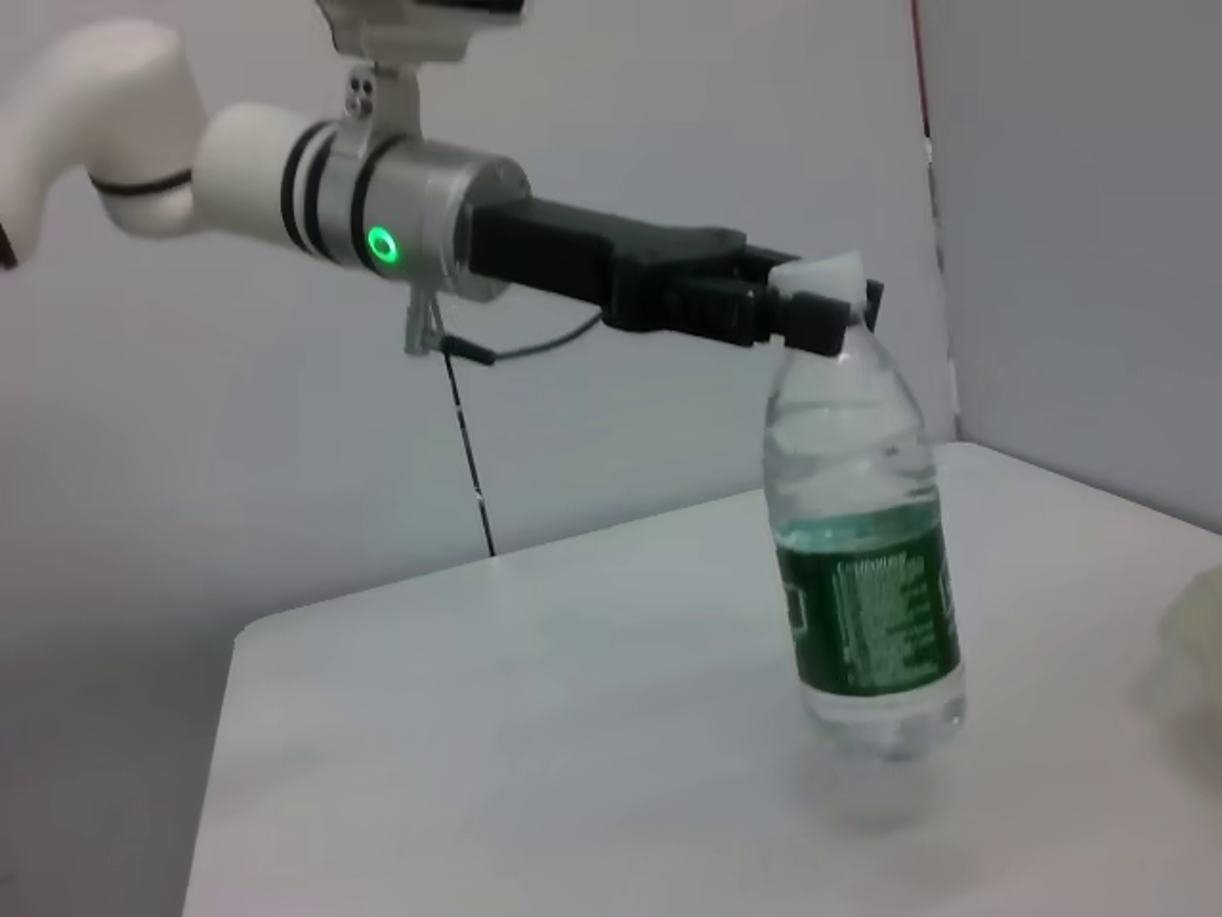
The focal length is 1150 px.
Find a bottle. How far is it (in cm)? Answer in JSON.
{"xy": [850, 472], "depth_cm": 39.4}
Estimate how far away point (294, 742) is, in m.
0.650
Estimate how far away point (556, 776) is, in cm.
56.4
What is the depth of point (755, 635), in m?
0.678
